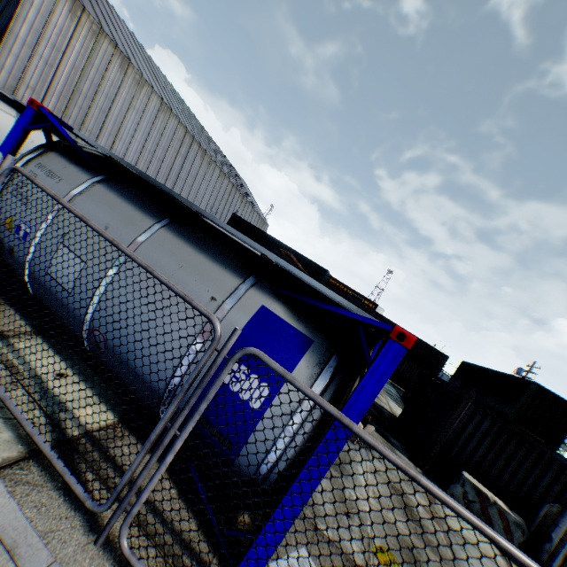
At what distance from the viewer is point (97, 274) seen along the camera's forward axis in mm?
3869

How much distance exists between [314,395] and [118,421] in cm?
309

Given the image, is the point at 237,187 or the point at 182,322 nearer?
the point at 182,322

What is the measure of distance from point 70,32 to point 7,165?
26290 mm

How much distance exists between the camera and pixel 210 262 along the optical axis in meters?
3.72

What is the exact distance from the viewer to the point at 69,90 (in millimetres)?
21359

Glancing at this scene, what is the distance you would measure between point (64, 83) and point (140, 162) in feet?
27.7

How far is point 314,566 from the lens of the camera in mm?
3553

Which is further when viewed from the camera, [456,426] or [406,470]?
[456,426]

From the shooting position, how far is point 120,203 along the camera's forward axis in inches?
166

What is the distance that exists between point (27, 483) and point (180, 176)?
3661 centimetres

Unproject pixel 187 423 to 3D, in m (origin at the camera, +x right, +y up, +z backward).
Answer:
(-0.81, -1.19, -2.40)

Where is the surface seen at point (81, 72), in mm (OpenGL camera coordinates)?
(-15430, 16176, -21703)

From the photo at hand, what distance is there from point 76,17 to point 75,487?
30.3m

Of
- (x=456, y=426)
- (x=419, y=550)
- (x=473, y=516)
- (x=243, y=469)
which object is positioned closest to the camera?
(x=473, y=516)

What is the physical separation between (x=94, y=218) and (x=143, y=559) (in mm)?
4052

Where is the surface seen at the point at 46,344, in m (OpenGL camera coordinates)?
(-3.60, -0.92, -4.30)

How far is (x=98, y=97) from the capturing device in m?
23.4

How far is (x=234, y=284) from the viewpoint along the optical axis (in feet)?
11.7

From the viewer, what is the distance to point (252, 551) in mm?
2818

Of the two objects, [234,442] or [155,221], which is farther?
[155,221]

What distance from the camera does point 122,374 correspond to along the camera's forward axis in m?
3.81

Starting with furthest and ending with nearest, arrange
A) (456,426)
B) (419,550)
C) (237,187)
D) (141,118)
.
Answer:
1. (237,187)
2. (141,118)
3. (456,426)
4. (419,550)
